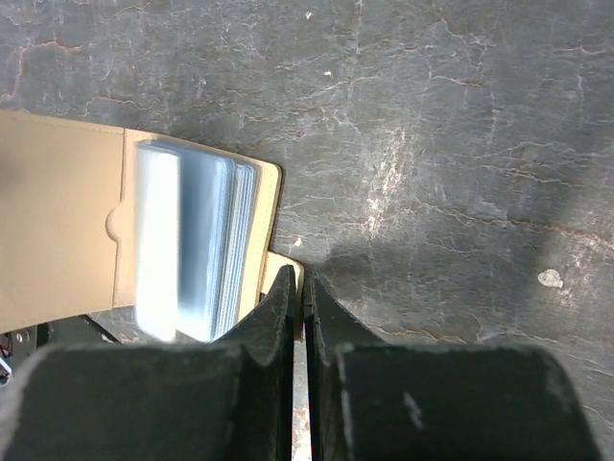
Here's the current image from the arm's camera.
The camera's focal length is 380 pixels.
### How much further along its pointing direction must the tool tip go to reach the level of the tan card holder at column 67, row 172 (cm)?
About 5 centimeters

### What side-to-side motion aligns the claw with the tan card holder (cm)?
11 centimeters to the left

